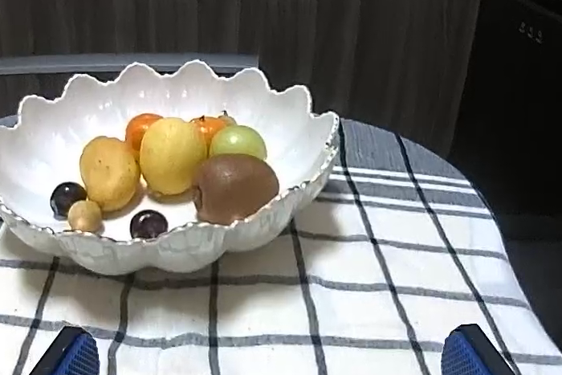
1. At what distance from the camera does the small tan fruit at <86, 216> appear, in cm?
33.7 centimetres.
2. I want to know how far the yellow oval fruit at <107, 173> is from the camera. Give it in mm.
367 millimetres.
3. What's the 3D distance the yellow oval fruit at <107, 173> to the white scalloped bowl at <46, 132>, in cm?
10.1 centimetres.
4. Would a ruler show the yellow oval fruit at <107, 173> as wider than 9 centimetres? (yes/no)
No.
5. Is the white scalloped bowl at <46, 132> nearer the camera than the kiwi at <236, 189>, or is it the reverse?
The kiwi.
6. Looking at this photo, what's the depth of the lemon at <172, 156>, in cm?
37.1 centimetres.
